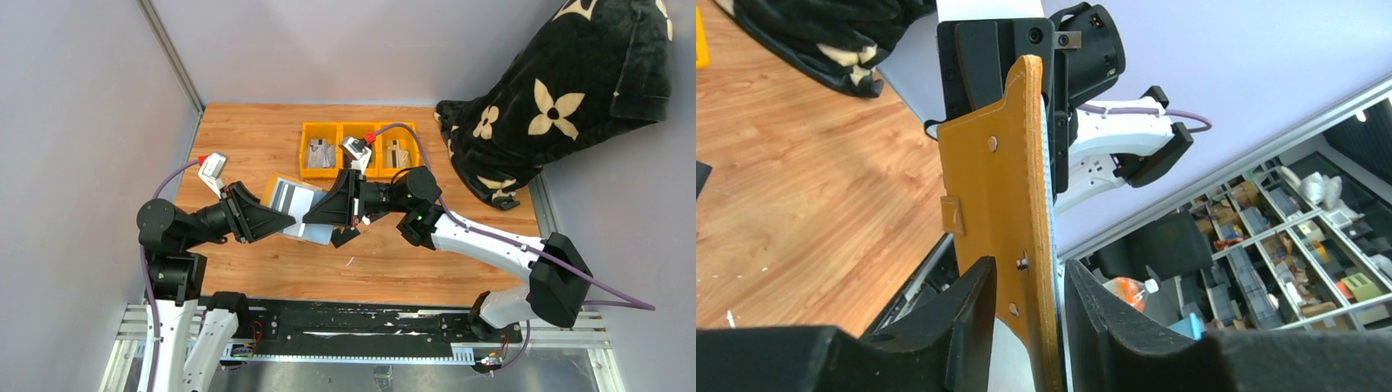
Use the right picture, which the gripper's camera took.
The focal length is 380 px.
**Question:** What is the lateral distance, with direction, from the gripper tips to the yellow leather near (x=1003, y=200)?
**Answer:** 9 mm left

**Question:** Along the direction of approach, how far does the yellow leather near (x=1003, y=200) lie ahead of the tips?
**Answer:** 6 mm

